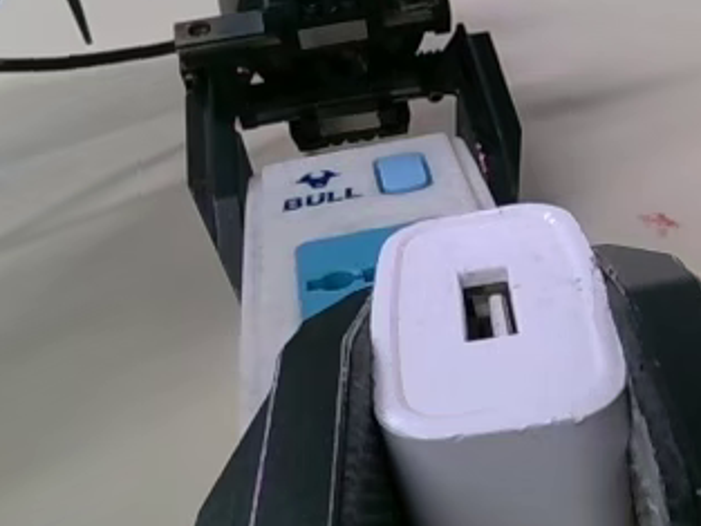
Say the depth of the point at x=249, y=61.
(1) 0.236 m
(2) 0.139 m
1
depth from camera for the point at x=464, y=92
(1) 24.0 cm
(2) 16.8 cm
1
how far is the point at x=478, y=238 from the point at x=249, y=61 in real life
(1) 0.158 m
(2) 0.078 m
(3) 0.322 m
1
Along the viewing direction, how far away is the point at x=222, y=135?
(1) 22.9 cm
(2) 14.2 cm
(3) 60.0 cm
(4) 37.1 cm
1
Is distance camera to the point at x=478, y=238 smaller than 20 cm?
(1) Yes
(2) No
1
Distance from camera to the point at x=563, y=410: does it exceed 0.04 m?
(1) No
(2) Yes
2
